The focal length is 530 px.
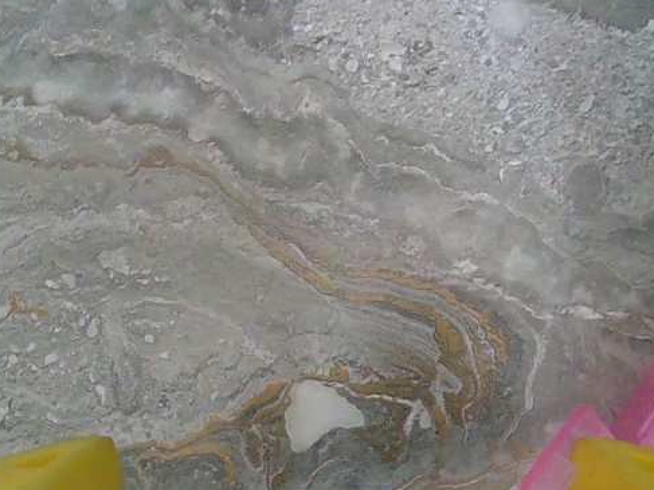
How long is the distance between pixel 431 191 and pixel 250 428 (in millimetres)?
84

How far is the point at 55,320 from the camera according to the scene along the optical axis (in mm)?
160

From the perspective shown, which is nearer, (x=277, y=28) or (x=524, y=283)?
(x=524, y=283)

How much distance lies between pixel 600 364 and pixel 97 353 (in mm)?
142

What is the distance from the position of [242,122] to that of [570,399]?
0.399 feet

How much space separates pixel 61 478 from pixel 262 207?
0.10 meters

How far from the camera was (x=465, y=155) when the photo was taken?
5.94 inches

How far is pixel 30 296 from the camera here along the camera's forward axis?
0.532ft

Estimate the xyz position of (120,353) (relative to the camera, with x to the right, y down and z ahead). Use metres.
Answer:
(-0.061, 0.032, 0.155)

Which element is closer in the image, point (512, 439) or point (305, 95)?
point (512, 439)

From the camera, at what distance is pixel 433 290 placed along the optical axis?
5.72 inches

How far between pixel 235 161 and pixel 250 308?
0.04m

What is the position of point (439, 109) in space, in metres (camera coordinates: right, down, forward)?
(0.033, -0.039, 0.154)

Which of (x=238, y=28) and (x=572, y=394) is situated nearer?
(x=572, y=394)

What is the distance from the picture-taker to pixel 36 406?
156 millimetres

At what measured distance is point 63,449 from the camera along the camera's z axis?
82mm

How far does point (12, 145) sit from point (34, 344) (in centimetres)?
6.5

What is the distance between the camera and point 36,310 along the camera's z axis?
0.528 ft

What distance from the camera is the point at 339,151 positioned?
0.16 metres

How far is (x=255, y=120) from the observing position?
162 millimetres

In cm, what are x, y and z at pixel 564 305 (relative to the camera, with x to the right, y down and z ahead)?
(6.4, 1.6, 14.0)
